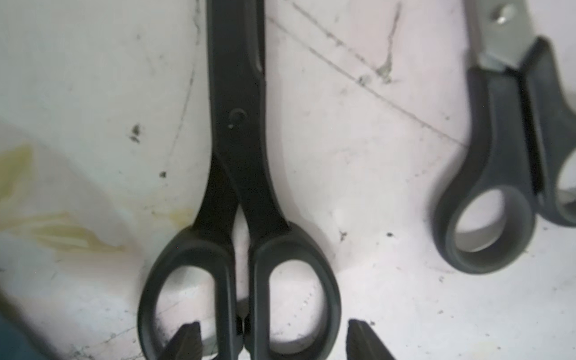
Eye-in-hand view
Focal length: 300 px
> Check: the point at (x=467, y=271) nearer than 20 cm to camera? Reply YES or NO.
YES
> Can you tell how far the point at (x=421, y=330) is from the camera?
12.4 cm
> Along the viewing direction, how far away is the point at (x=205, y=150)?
8.1 cm
